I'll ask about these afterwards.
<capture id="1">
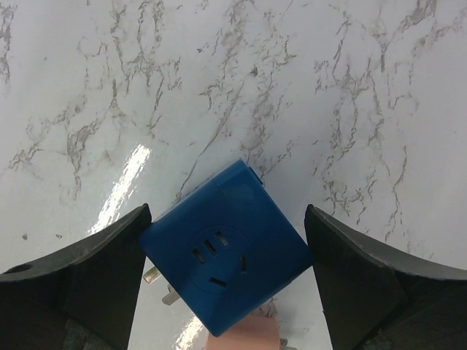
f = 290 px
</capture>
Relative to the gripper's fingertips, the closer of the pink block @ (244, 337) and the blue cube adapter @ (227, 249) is the blue cube adapter.
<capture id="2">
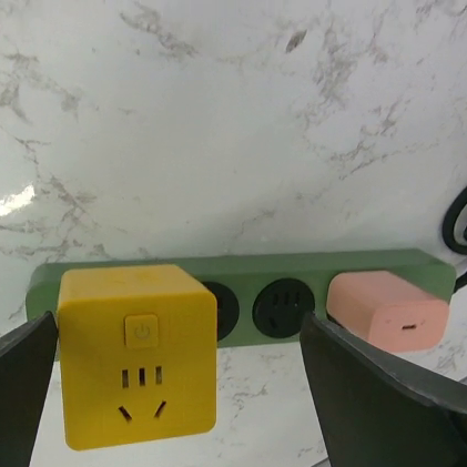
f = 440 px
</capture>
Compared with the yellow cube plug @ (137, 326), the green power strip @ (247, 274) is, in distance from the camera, farther.
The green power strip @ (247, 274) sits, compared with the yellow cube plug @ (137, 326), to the right in the photo.
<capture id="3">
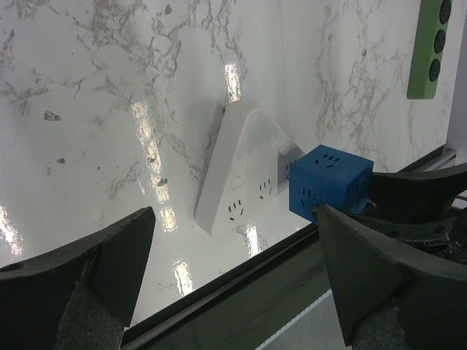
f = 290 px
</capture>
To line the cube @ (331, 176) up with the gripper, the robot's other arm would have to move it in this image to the left.
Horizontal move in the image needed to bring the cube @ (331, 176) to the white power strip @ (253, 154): left.
